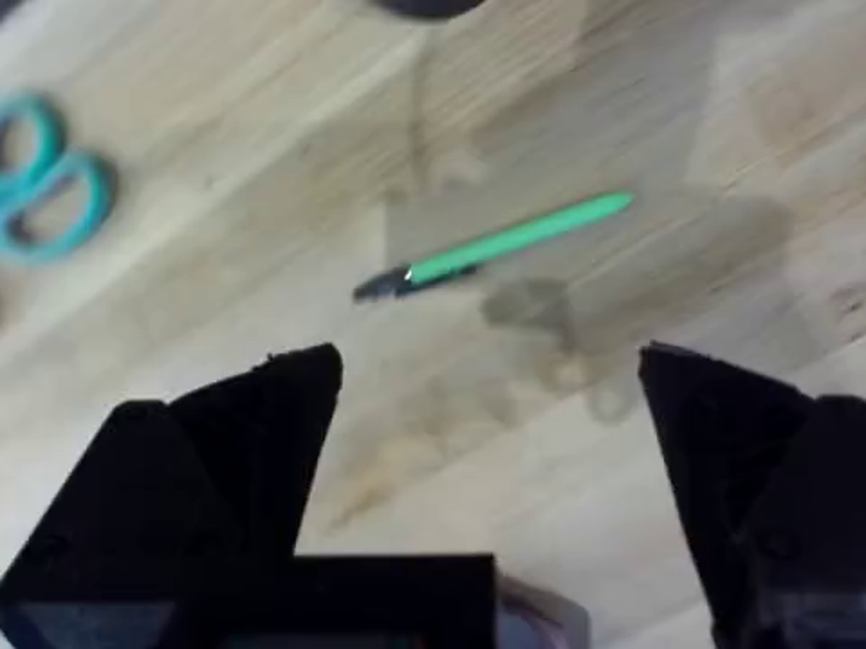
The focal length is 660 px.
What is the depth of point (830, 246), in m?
0.311
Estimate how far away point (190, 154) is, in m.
0.340
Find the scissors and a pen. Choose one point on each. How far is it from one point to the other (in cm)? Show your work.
Scissors: pixel (8, 181), depth ≈ 34.3 cm
Pen: pixel (504, 244), depth ≈ 32.3 cm
Difference across the image ≈ 25.9 cm
Depth difference = 34.3 − 32.3 = 2.0 cm
Total distance = √(difference across the image² + depth difference²) = √(25.9² + 2.0²) = 26.0 cm
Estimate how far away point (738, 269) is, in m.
0.319
